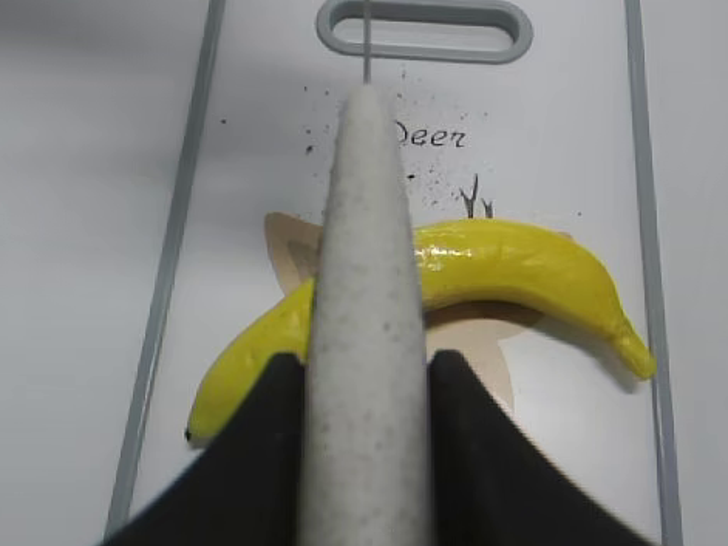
From this vantage point, how far off is the surface at <382, 150>? No need to be exact. Spell it out.
Answer: Thirteen centimetres
Looking at this photo, is the surface at <500, 344> or the surface at <342, 327> farther from where the picture was taken?
Answer: The surface at <500, 344>
I want to know how far the surface at <543, 231> is from the surface at <342, 327>. No need to be exact. Spell it out.
Answer: Twenty-two centimetres
Tell me the distance between the camera and the surface at <169, 259>. No need to be exact. Spell it out.
Answer: Thirty-five centimetres
What's the camera depth reading for the surface at <560, 310>? No need to be exact. Spell it out.
Answer: Thirty-one centimetres
Distance of the surface at <543, 231> from the lens? No need to be exact. Spell it out.
Answer: Thirty-two centimetres
